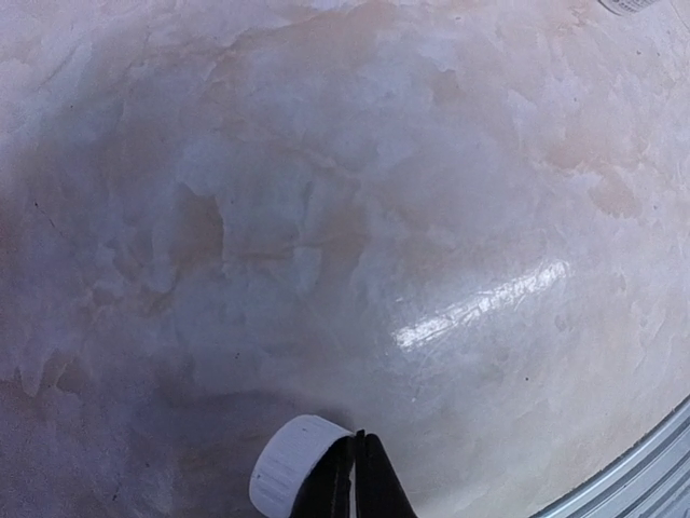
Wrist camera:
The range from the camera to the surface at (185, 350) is 93 mm.
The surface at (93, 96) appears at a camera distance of 83 mm.
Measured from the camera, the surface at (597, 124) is 106 mm away.
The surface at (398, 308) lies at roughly 100 mm from the camera.
